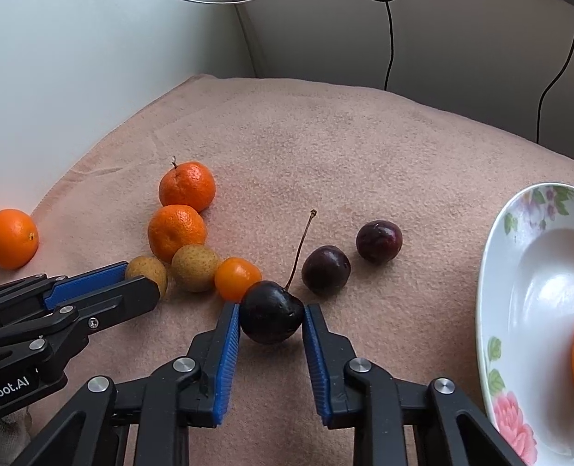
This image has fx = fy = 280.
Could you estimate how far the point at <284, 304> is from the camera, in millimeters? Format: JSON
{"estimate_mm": 114}

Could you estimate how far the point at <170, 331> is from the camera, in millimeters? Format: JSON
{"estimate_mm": 139}

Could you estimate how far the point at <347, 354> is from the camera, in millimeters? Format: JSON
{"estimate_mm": 87}

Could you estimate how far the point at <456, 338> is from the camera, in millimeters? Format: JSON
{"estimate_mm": 113}

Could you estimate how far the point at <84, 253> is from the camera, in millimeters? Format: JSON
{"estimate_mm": 191}

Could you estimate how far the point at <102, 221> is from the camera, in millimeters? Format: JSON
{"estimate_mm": 210}

